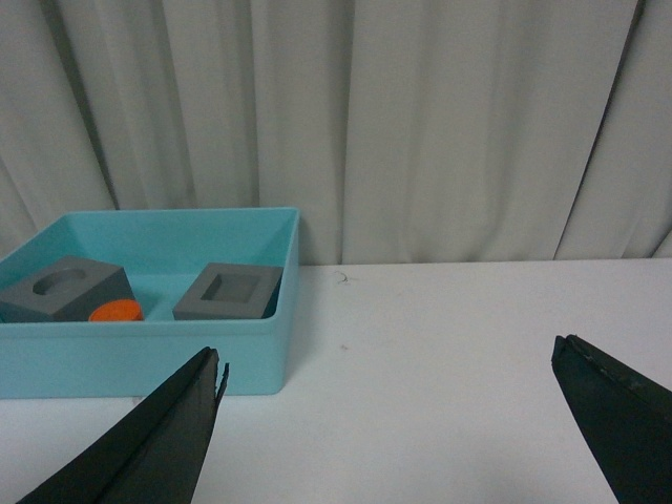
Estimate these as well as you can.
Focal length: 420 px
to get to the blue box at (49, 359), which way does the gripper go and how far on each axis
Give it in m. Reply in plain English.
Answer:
In gripper coordinates, the offset from the fingertips to the blue box at (49, 359) is 0.273 metres to the left, 0.203 metres down and 0.206 metres forward.
